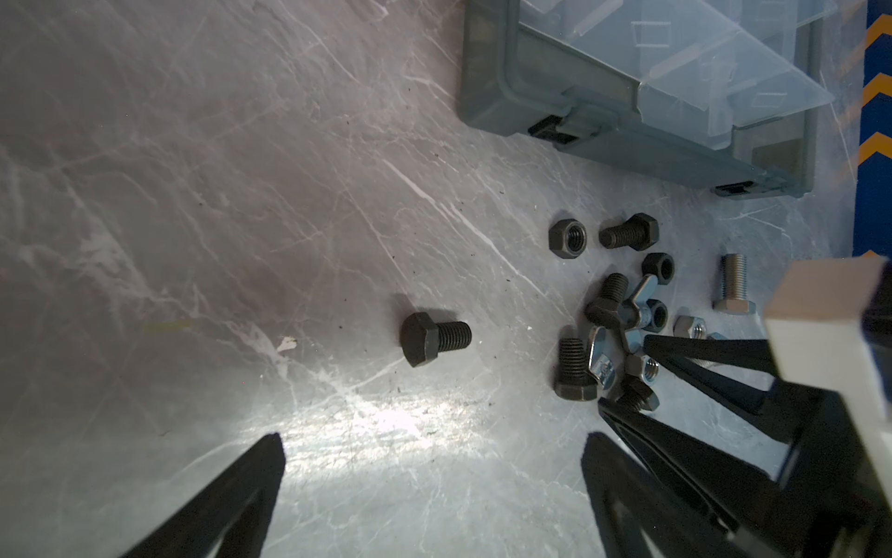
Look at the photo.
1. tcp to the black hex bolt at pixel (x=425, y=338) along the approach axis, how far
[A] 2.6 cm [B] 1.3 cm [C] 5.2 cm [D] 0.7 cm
[C]
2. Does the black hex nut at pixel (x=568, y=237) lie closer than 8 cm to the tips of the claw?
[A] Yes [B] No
[B]
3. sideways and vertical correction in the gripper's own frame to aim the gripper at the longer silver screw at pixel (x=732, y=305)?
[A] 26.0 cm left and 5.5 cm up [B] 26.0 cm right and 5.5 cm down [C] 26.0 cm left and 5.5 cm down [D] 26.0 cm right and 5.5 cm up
[B]
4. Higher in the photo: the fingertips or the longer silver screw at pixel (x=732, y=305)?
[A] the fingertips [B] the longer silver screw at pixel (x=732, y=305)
[B]
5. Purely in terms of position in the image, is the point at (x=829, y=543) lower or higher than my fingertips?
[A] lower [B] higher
[A]
